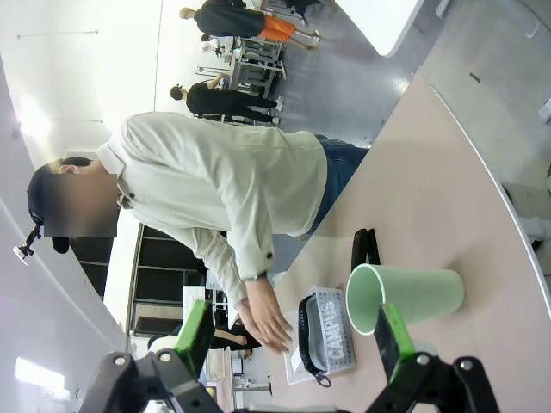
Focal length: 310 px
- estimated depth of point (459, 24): 1.24 meters
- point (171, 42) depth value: 3.97 meters
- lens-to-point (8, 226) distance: 1.64 meters
